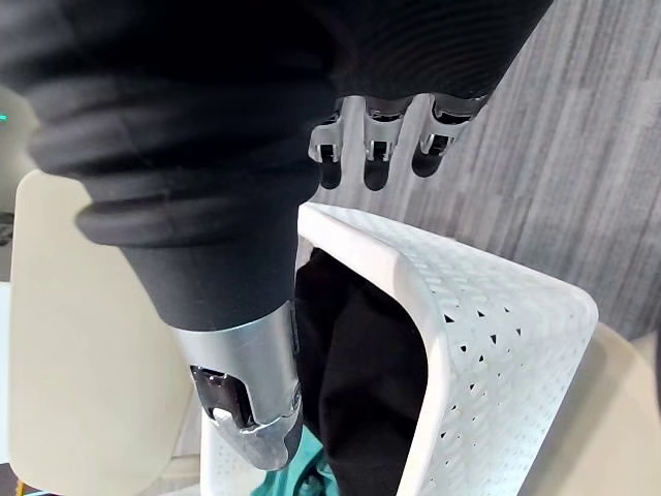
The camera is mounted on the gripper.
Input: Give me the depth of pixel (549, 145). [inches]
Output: Depth: 22.2 inches.
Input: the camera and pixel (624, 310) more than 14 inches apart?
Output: yes
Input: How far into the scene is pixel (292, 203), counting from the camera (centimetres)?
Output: Around 6.1 centimetres.
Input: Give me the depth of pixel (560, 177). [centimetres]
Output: It's about 55.5 centimetres away.
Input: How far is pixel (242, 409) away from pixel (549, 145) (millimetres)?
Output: Approximately 695 millimetres.
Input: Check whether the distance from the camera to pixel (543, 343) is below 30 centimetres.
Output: yes
